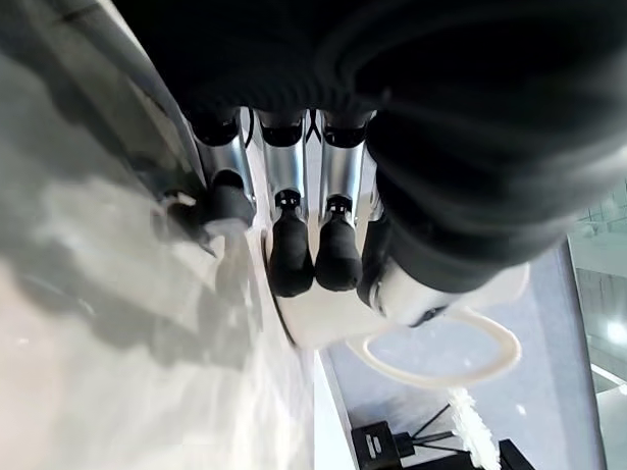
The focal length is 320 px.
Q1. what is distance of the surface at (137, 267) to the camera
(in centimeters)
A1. about 8.6 cm

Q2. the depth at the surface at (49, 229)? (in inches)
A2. about 2.5 in

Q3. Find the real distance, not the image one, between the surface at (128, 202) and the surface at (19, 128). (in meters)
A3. about 0.030 m

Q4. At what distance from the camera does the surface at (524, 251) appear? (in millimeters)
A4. about 73 mm

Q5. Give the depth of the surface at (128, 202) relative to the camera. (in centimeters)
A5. about 9.1 cm

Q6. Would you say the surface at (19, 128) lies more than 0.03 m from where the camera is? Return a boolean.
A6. true

